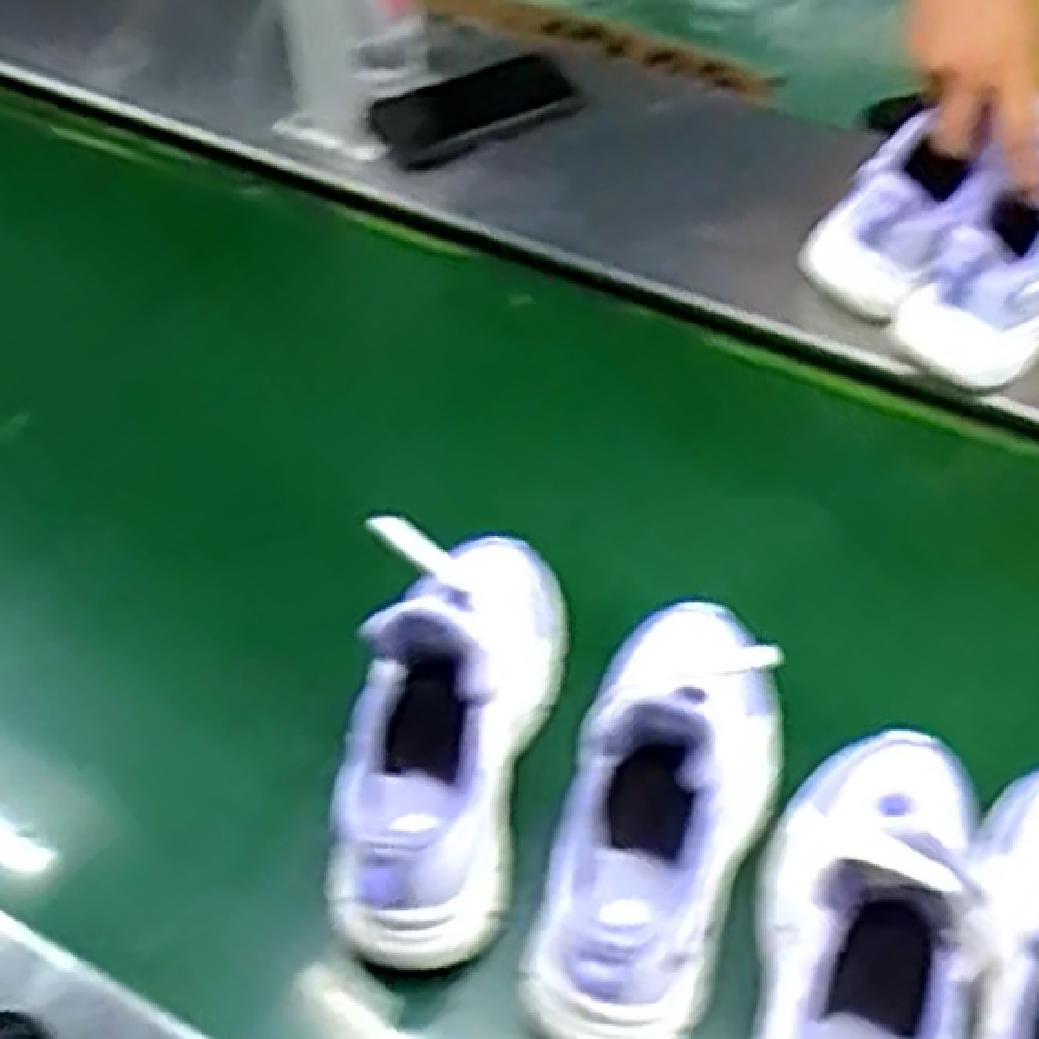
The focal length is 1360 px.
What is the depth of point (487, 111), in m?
1.06
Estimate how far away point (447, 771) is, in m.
0.64
